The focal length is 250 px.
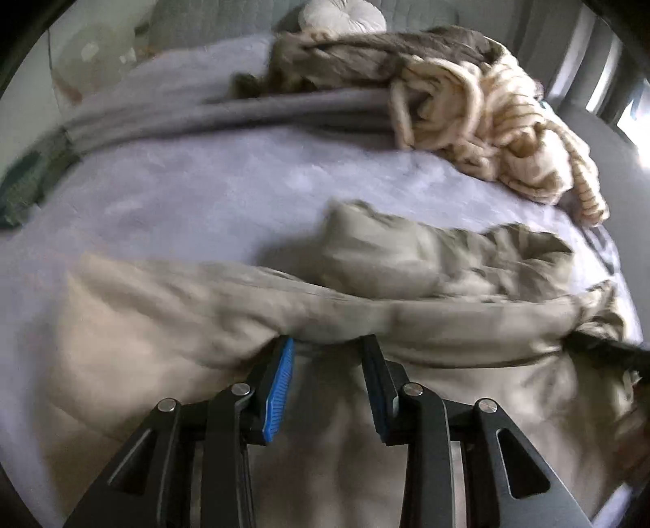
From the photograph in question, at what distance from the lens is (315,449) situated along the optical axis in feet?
0.339

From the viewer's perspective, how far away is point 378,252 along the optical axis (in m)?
0.149

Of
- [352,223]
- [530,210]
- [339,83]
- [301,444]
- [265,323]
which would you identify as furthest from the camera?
[530,210]

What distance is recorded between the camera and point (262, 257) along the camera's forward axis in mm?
183

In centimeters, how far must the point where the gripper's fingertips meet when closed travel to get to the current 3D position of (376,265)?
5.2

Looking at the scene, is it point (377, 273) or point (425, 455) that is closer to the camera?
point (425, 455)

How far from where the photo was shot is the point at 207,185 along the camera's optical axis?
0.721 feet

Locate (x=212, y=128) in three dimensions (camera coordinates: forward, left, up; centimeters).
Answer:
(28.0, 16.4, 21.0)

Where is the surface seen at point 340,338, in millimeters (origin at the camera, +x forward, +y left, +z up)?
(124, -7, -33)

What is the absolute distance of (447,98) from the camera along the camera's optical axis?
0.212 m

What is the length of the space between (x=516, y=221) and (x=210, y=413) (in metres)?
0.384

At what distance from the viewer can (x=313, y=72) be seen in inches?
8.71

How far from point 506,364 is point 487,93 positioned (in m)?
0.347

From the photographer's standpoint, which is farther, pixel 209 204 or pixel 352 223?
pixel 209 204

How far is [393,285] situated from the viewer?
14.0cm

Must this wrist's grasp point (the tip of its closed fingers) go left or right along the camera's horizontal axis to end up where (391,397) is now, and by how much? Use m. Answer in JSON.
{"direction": "right", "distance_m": 0.021}

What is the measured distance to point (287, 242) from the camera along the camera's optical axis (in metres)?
0.195

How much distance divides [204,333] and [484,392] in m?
0.166

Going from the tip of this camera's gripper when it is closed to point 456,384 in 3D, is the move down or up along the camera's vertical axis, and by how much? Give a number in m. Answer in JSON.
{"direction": "down", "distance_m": 0.023}

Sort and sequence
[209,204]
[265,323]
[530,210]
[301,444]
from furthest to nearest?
[530,210] > [209,204] > [265,323] > [301,444]

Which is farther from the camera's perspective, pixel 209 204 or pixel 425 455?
pixel 209 204

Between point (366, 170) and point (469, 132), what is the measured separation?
152 millimetres

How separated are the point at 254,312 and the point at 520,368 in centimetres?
16.5

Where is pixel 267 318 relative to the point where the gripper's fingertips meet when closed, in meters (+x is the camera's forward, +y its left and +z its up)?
(0.006, 0.034, 0.010)

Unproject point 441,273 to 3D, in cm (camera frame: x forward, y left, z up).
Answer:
(14.8, -7.4, 0.1)

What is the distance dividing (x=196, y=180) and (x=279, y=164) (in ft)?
0.308

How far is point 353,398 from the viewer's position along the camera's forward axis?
0.371ft
